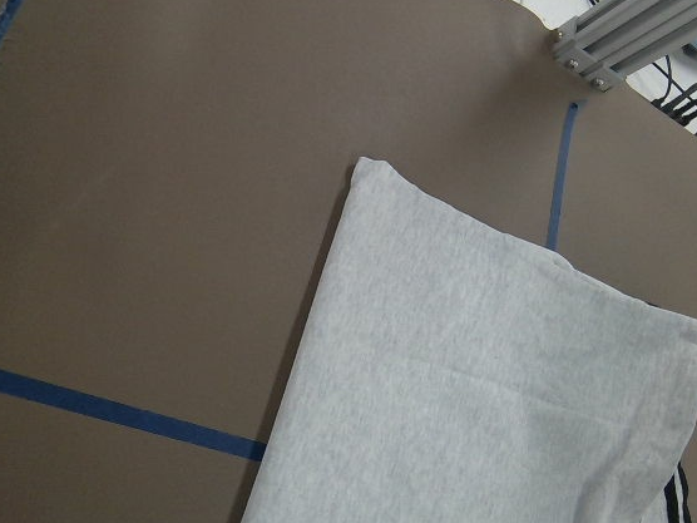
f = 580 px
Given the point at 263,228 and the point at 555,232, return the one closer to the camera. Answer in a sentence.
The point at 263,228 is closer.

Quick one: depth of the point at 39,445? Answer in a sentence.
The point at 39,445 sits about 27.2 cm away.

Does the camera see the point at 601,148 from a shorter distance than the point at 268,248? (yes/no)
No

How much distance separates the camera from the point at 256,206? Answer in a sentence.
I'd estimate 35.3 cm.

